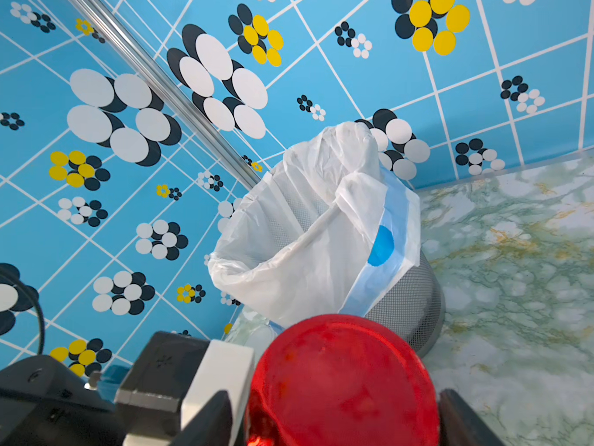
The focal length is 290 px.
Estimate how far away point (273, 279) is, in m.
0.269
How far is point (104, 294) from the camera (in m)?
0.646
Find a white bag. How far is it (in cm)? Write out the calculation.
Position in the image: (321, 239)
Endpoints: (248, 305), (389, 172)
Span in pixels = sqrt((389 - 248)^2 + (305 - 172)^2) = 194 px
Actual span ≈ 18.7 cm
Distance = focal length * actual span / span in pixels = 290 * 18.7 / 194 = 28.0 cm
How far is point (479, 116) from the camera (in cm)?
52.2
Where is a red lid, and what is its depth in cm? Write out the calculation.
Position in the image: (341, 408)
Endpoints: (247, 411), (437, 411)
Span in pixels = 437 - 247 = 190 px
Actual span ≈ 5.8 cm
Distance = focal length * actual span / span in pixels = 290 * 5.8 / 190 = 8.9 cm
